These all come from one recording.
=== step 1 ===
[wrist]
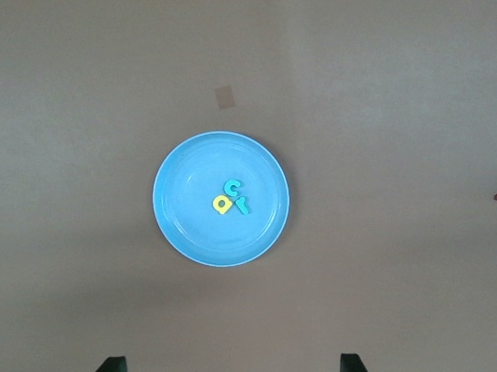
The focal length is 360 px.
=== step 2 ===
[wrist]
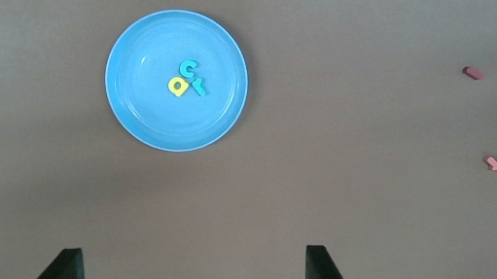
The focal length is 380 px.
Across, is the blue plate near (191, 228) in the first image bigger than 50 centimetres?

Nope.

